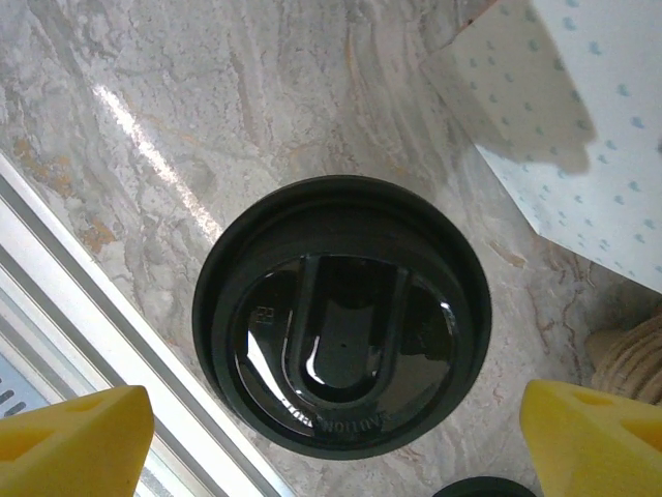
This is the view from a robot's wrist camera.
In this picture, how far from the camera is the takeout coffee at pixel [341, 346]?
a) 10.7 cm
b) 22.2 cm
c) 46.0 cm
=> a)
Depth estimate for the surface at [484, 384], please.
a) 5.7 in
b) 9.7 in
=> b)
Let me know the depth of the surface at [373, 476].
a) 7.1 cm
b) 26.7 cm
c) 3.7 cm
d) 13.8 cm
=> b)
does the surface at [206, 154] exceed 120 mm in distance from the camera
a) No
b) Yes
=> b)
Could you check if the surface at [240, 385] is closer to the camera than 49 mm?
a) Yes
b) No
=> b)
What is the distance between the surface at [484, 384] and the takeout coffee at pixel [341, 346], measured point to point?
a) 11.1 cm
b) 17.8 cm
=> b)
